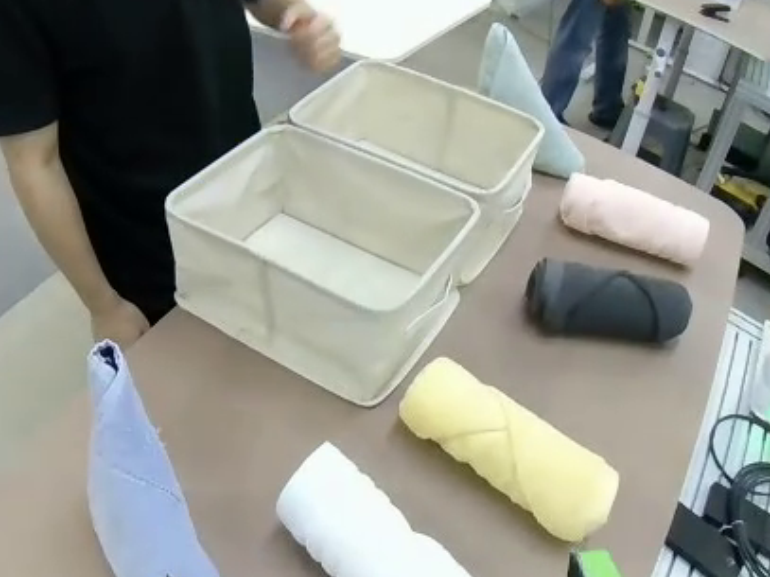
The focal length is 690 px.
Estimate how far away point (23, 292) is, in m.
2.044
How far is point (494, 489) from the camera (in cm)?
65.9
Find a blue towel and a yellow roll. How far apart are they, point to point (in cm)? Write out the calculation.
Blue towel: at (140, 511), depth ≈ 50.3 cm
Yellow roll: at (526, 456), depth ≈ 60.2 cm
Difference in the image plane ≈ 32.8 cm
Depth difference = 60.2 - 50.3 = 9.9 cm
Total distance = sqrt(difference in the image plane^2 + depth difference^2) = sqrt(32.8^2 + 9.9^2) = 34.3 cm
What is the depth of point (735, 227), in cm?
96.1
